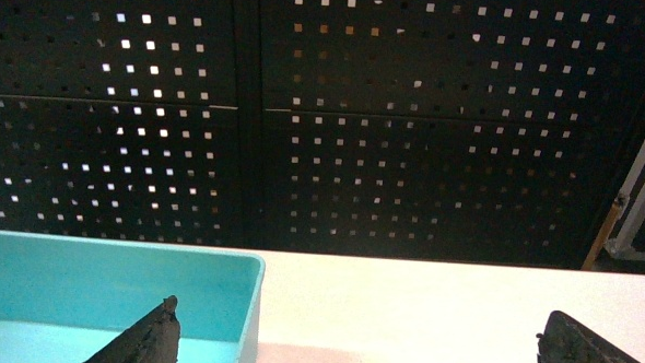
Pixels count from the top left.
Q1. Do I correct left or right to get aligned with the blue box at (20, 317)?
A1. Left for the blue box at (20, 317).

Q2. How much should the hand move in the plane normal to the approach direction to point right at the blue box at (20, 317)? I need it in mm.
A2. You'd move 291mm to the left and 210mm down.

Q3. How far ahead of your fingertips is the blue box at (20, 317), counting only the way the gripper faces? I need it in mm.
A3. That'd be 224mm.

